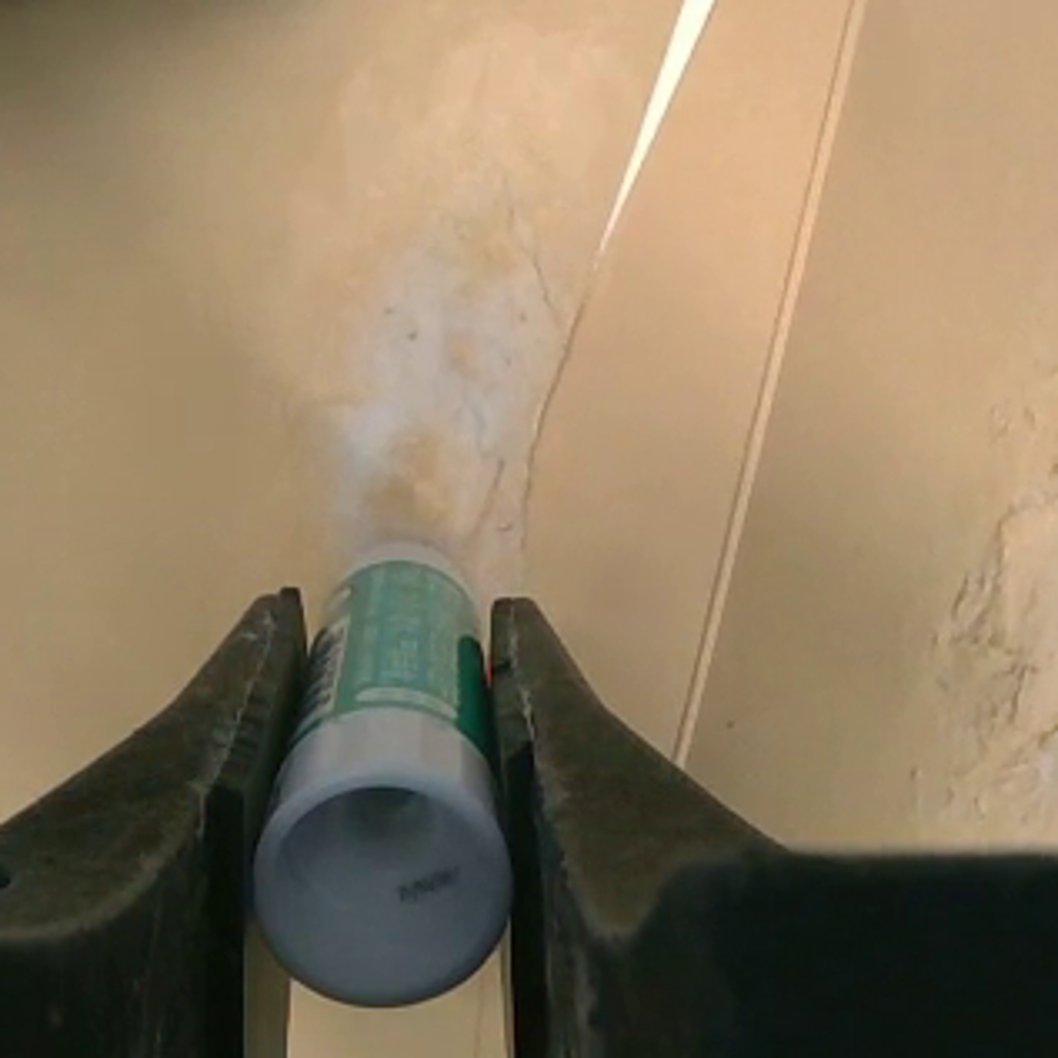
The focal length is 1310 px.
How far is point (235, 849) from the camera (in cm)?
9.4
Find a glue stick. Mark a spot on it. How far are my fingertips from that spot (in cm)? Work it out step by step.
Where the fingertips would meet: at (412, 631), depth ≈ 14.9 cm
Glue stick: at (382, 876), depth ≈ 10.5 cm
Ahead = object depth − fingertip depth = 10.5 − 14.9 = -4.4 cm
Right of the fingertips ≈ -0.1 cm
Down from the fingertips ≈ 1.4 cm
Total distance = √(ahead² + right² + down²) = √((-4.4)² + (-0.1)² + 1.4²) = 4.6 cm
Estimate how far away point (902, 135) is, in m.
0.16
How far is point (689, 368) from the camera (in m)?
0.17
